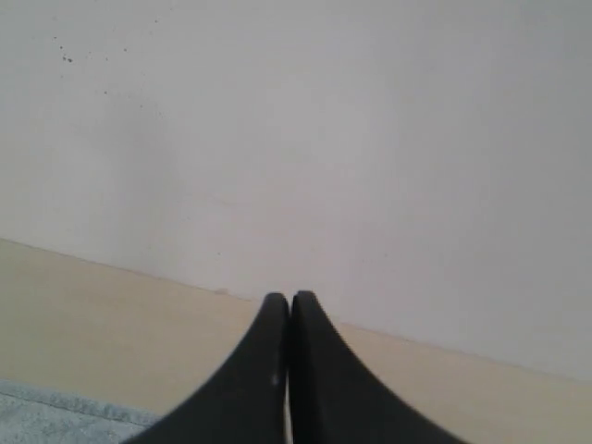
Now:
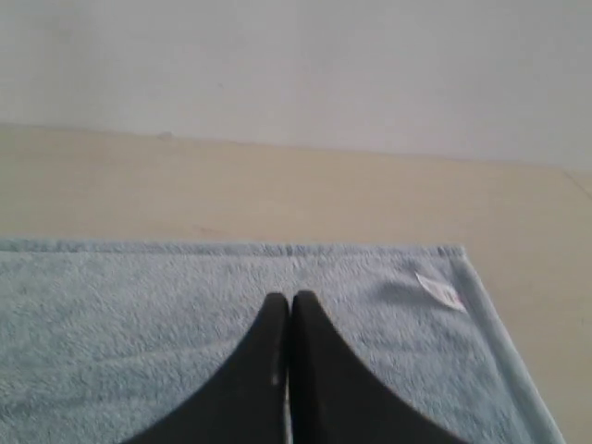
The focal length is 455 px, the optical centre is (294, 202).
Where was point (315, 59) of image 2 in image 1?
[382, 254]
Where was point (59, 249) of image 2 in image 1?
[109, 417]
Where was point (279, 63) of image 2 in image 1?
[348, 251]
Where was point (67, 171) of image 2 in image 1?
[133, 324]
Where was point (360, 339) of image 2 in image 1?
out of view
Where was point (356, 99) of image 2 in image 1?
[418, 297]
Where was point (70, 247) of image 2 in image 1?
[120, 417]
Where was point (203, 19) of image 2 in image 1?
[286, 204]
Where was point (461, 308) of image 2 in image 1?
out of view
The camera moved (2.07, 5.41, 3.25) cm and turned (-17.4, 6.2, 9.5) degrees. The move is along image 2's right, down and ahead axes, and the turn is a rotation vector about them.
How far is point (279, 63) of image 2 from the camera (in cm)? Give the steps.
In image 1: (348, 251)
Lens distortion: small
With the camera's turn undone = (348, 251) rotated by (17.4, -6.2, -9.5) degrees = (295, 106)
Disparity in y = 106 - 63 = 43 px
Pixels from centre = 106 - 202 = -96 px
Depth = (focal length * move down - pixels from centre * move ahead) / disparity = (455 * 5.41 - (-96) * 3.25) / 43 = (2461.55 - (-312)) / 43 = 2773.55 / 43 = 64.5 cm
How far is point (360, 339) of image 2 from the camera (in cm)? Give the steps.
In image 1: out of view, so can't triangulate
Depth ~ 35.4 cm
